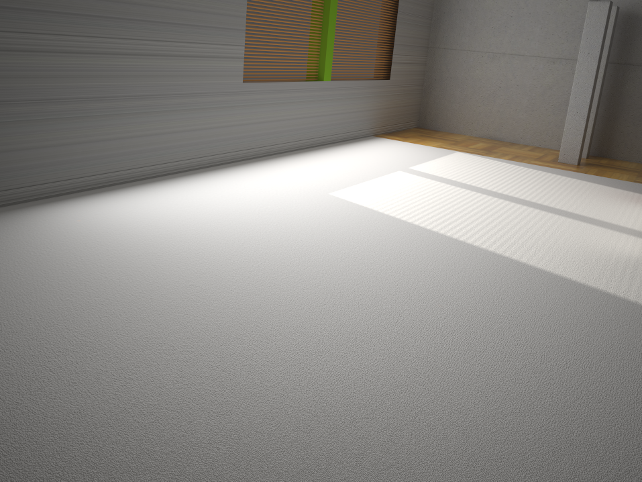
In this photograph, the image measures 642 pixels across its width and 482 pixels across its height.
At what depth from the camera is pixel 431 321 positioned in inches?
96.5

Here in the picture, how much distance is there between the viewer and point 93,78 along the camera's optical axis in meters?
3.60

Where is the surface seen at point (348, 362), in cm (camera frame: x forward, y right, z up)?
(209, 9, -42)

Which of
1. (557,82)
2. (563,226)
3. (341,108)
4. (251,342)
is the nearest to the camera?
(251,342)

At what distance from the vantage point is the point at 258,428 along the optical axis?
1.71 meters

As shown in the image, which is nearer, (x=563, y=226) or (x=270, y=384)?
(x=270, y=384)

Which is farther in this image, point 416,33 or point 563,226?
point 416,33

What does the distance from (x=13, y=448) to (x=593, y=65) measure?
6176 millimetres

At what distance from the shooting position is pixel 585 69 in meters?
6.05

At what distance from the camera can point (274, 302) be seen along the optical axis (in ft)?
8.15

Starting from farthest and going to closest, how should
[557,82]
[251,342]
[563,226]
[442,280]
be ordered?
[557,82] > [563,226] > [442,280] > [251,342]

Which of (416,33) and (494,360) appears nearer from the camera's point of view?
(494,360)

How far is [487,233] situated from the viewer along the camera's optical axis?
368 cm

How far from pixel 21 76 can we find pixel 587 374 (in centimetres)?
313

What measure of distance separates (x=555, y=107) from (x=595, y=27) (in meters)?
1.38

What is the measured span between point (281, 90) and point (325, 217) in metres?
2.03

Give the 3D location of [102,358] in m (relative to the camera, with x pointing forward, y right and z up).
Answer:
(1.97, -0.71, -0.38)

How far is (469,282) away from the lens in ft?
9.45

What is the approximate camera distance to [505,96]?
7455 millimetres

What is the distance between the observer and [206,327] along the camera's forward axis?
2.23 m

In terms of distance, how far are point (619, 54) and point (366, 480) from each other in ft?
21.9

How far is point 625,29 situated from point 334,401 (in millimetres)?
6499

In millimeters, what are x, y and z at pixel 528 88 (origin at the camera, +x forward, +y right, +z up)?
(7286, 2584, 1900)
